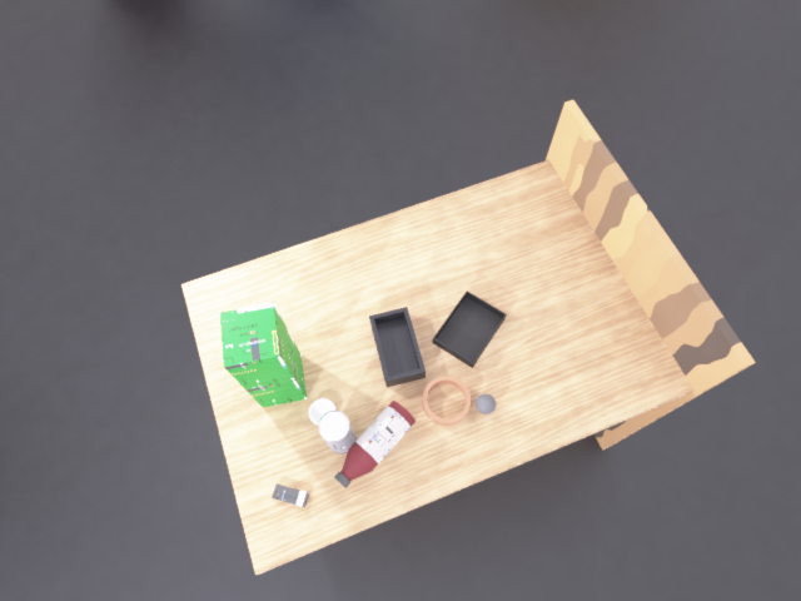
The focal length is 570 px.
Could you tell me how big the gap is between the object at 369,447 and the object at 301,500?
Approx. 5.6 cm.

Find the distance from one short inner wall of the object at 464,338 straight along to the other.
Approx. 12.5 cm.

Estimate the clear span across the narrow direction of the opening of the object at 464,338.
Approx. 9.2 cm.

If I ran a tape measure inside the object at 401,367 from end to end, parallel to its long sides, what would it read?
Approx. 12.5 cm.

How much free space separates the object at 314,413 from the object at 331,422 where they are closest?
Approx. 1.3 cm.

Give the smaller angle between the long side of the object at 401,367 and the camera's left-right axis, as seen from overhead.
Approx. 76°.

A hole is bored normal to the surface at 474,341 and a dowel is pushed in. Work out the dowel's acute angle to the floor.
Approx. 90°.

